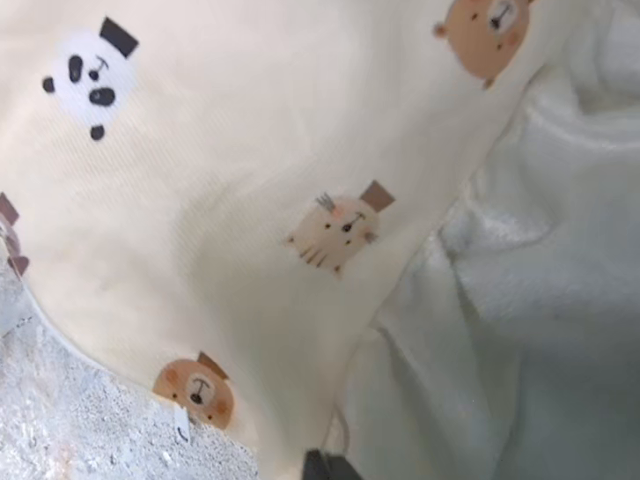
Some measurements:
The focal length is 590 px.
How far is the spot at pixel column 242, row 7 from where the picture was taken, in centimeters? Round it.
16 centimeters

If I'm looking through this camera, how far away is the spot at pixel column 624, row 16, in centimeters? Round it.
23 centimeters

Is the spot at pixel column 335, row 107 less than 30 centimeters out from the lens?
yes

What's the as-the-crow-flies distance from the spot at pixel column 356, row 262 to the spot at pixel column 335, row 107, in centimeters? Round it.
5 centimeters

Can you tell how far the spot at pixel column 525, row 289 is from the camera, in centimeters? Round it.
22 centimeters

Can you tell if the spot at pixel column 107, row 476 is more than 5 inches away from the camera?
yes

